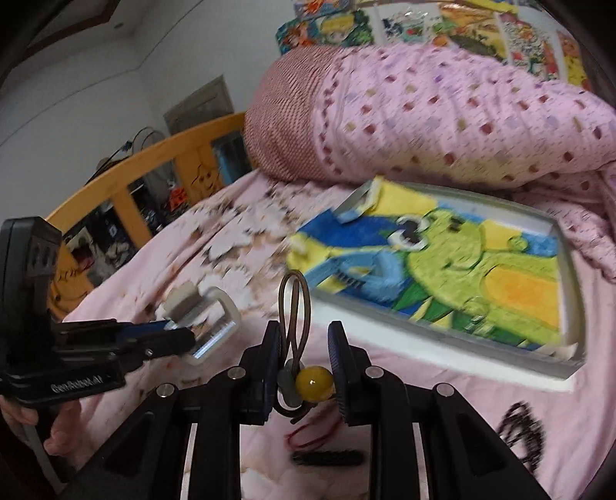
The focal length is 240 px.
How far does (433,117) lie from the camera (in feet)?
0.830

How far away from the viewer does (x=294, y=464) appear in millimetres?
139

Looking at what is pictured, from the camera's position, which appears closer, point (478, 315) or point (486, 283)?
point (478, 315)

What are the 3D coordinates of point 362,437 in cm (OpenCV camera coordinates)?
(4.6, 13.1, 14.5)

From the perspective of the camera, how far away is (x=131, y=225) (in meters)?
0.424

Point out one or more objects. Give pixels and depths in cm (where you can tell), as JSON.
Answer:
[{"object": "brown hair tie", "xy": [294, 307]}, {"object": "white tray", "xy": [569, 269]}, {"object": "yellow bead", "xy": [314, 382], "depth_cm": 10.0}]

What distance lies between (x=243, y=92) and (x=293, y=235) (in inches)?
53.42

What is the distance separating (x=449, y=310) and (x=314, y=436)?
0.576ft

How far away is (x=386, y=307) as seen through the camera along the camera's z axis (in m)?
0.230

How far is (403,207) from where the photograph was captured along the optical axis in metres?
0.355

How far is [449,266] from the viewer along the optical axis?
0.815ft

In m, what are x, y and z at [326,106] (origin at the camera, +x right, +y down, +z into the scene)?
(0.043, -0.309, 0.375)

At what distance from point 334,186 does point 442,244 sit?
28.2cm

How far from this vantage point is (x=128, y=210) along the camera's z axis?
0.408m

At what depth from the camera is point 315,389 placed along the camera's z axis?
9.9 centimetres

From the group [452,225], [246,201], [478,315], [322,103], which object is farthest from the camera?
[246,201]

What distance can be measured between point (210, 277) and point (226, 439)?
1.054ft
